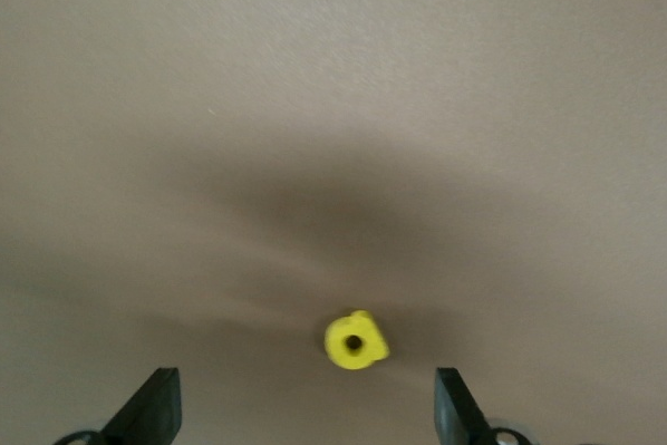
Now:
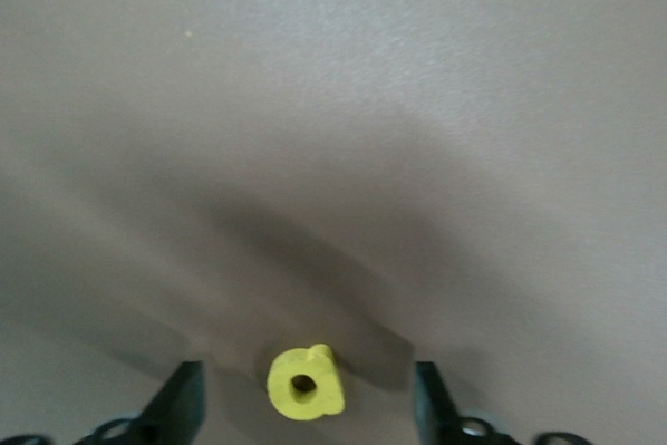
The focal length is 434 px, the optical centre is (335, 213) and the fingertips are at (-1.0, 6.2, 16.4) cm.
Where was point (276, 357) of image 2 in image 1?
[328, 324]
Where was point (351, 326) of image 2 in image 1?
[385, 296]
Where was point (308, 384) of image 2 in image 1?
[357, 341]
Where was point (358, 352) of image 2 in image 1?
[395, 313]
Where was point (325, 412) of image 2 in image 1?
[375, 358]
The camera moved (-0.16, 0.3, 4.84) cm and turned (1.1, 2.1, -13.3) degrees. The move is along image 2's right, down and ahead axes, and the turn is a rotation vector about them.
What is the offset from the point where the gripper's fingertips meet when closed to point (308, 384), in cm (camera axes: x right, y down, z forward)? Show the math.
In image 1: (357, 341)
Lens distortion: small
Without the rotation = (357, 341) rotated by (-1.1, -2.1, 13.3) degrees = (310, 350)
Shift in y = 350 - 384 = -34 px
Pixels from centre = 350 - 213 = 137 px
Depth = (focal length × move down - pixels from centre × move ahead) / shift = (434 × 0.3 - 137 × 4.84) / (-34) = (130.2 - 663.08) / (-34) = -532.88 / (-34) = 15.7 cm
Right of the camera = (x - centre x) × depth / focal length = (308 - 335) × 15.7 / 434 = -1.0 cm
Down from the camera = (y - centre y) × depth / focal length = (384 - 213) × 15.7 / 434 = 6.2 cm
Offset = (right, down, depth) - fingertips = (-1.0, 6.2, 15.7) - (-1.0, 6.2, 16.4) = (0.0, 0.0, -0.7) cm
Between the fingers? yes
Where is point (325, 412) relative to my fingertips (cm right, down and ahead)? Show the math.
In image 1: (375, 358)
Lens distortion: small
Without the rotation = (375, 358) rotated by (-1.1, -2.1, 13.3) degrees = (324, 371)
Shift in y = 371 - 412 = -41 px
Pixels from centre = 371 - 213 = 158 px
Depth = (focal length × move down - pixels from centre × move ahead) / shift = (434 × 0.3 - 158 × 4.84) / (-41) = (130.2 - 764.72) / (-41) = -634.52 / (-41) = 15.5 cm
Right of the camera = (x - centre x) × depth / focal length = (325 - 335) × 15.5 / 434 = -0.4 cm
Down from the camera = (y - centre y) × depth / focal length = (412 - 213) × 15.5 / 434 = 7.1 cm
Offset = (right, down, depth) - fingertips = (-0.4, 7.1, 15.5) - (-1.0, 6.2, 16.4) = (0.6, 0.9, -0.9) cm
Between the fingers? yes
